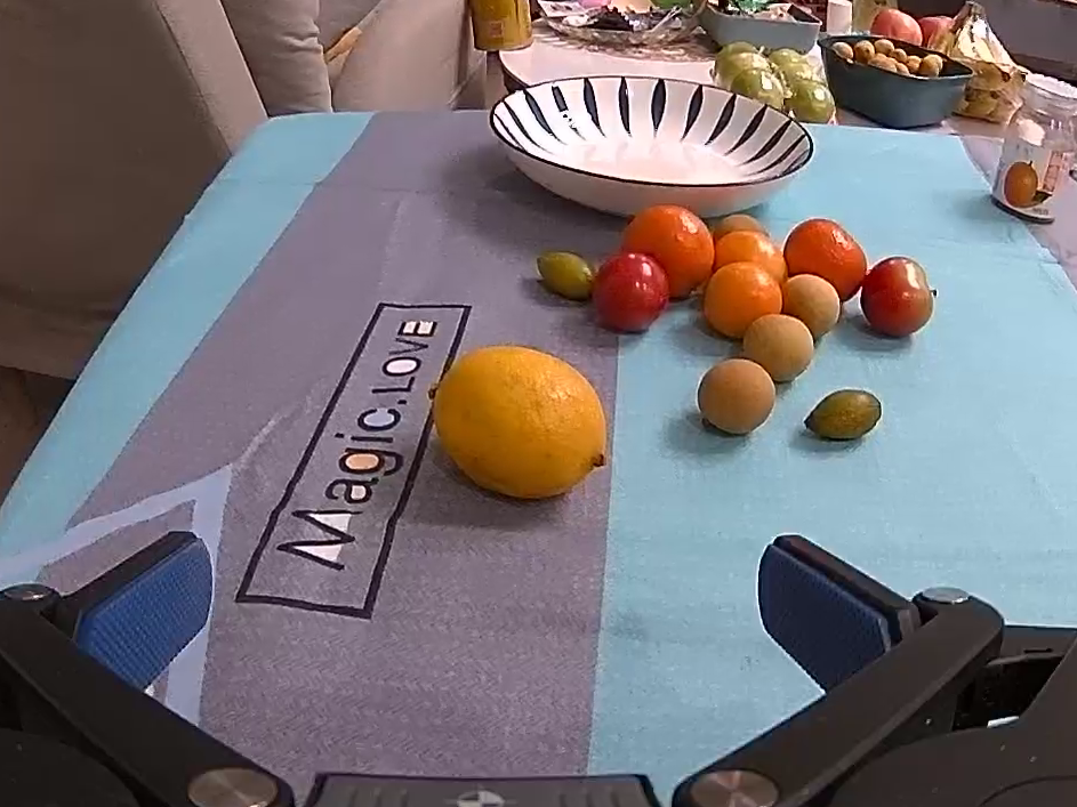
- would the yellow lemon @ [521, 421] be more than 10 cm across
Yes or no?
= no
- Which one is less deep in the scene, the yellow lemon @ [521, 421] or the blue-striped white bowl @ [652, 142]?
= yellow lemon
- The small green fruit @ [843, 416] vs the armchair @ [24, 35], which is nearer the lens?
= small green fruit
